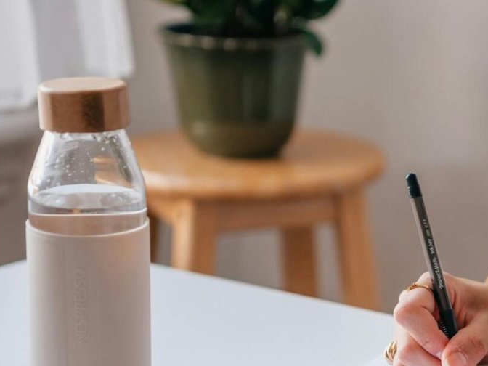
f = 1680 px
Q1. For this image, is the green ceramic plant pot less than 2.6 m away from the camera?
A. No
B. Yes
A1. B.

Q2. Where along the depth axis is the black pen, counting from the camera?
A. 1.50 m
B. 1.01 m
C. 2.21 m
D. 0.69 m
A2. B.

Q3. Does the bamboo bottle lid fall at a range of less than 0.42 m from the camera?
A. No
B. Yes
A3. A.

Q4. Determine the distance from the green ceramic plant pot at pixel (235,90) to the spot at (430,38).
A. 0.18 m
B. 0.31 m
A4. B.

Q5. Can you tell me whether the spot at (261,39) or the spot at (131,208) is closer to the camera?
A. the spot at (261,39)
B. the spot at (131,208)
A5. B.

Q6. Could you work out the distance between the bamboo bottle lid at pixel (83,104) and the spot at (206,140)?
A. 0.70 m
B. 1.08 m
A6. B.

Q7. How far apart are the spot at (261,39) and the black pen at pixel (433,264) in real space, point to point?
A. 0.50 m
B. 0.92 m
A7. B.

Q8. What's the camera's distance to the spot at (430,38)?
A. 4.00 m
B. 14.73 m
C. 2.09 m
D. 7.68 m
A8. C.

